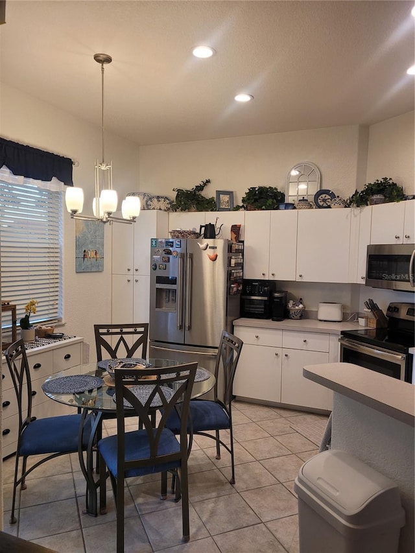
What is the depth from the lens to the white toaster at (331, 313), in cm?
423.0
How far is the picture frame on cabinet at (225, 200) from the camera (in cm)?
471.1
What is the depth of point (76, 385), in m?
2.49
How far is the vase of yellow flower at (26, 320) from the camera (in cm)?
342.0
